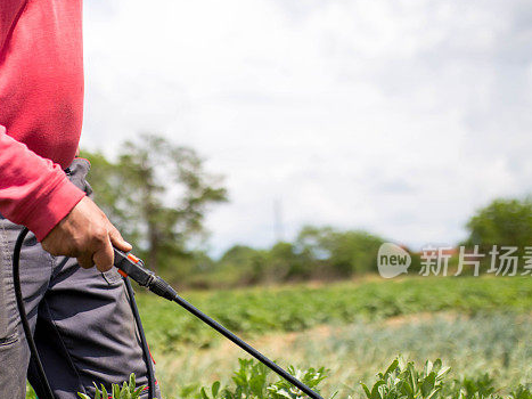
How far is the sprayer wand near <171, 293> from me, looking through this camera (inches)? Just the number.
52.3
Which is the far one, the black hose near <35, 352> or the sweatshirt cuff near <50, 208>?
black hose
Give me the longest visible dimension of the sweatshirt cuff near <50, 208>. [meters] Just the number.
0.111
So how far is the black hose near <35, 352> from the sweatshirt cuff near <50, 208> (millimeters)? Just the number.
343
